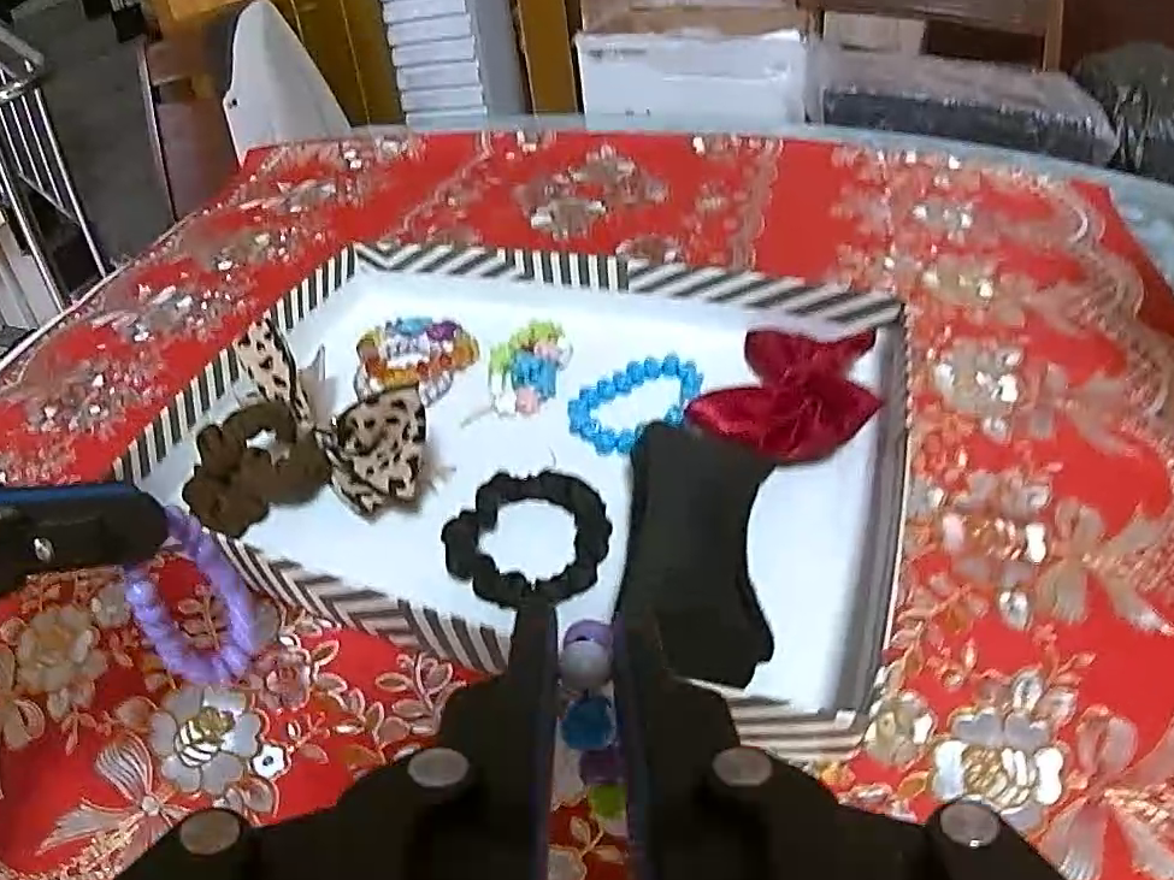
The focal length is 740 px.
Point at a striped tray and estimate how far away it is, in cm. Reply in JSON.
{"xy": [823, 579], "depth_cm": 25.8}
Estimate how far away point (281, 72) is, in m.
1.112
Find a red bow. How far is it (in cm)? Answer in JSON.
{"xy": [809, 411], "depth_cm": 29.3}
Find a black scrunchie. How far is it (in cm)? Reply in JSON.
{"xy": [568, 492], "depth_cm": 29.8}
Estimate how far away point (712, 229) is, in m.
0.484
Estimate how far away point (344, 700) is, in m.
0.243
